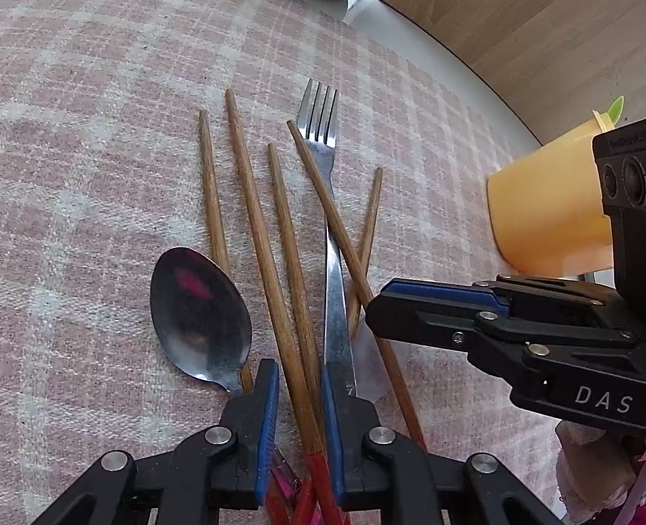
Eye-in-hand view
Query: Estimate depth: the steel spoon seen at (200, 315). Answer in a sentence.
Result: The camera is separated from the steel spoon seen at (200, 315) by 11.1 centimetres.
Query: What's the spatial distance between the steel spoon seen at (200, 315) and the orange plastic cup seen at (548, 208)? Answer in a sentence.
Result: As the crow flies, the steel spoon seen at (200, 315) to the orange plastic cup seen at (548, 208) is 26.1 centimetres.
Query: The orange plastic cup seen at (548, 208) or the point at (62, 317), farther from camera? Answer in a sentence.
Result: Checking the orange plastic cup seen at (548, 208) against the point at (62, 317), the farther from the camera turns out to be the orange plastic cup seen at (548, 208).
Query: How far is the steel fork seen at (330, 245) from the pink checked cloth seen at (21, 185)? Answer in a sentence.
Result: Taking depth into account, the steel fork seen at (330, 245) and the pink checked cloth seen at (21, 185) are 14.3 centimetres apart.
Query: Tell me the distance between the point at (292, 157) and the point at (230, 365). Answer in a sentence.
Result: The distance separating the point at (292, 157) and the point at (230, 365) is roughly 10.8 centimetres.
Query: How far does the steel fork seen at (330, 245) lie from the point of view of this shot? Answer in a sentence.
Result: The estimated depth of the steel fork seen at (330, 245) from the camera is 16.0 centimetres.
Query: Depth order question: does the pink checked cloth seen at (21, 185) come after the point at (543, 262) going away from the camera?
Result: no
Query: Camera distance of the point at (292, 157)? Answer in a sentence.
Result: The range from the camera to the point at (292, 157) is 17.0 centimetres.
